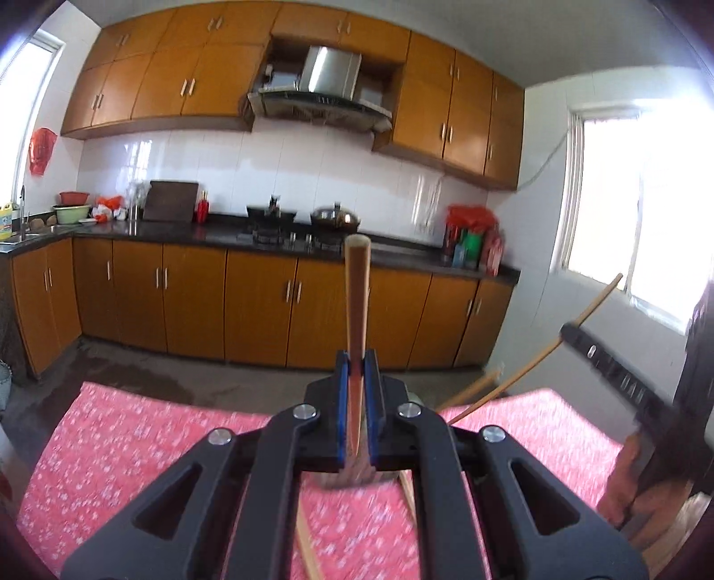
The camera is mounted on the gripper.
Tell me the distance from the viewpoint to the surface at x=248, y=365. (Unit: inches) about 61.5 in
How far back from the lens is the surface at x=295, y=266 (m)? about 1.383 m
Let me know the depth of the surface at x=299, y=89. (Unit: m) about 1.183 m
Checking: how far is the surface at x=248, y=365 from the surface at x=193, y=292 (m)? about 0.570 m
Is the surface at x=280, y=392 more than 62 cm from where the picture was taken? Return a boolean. true
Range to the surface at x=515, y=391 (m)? about 1.690 m
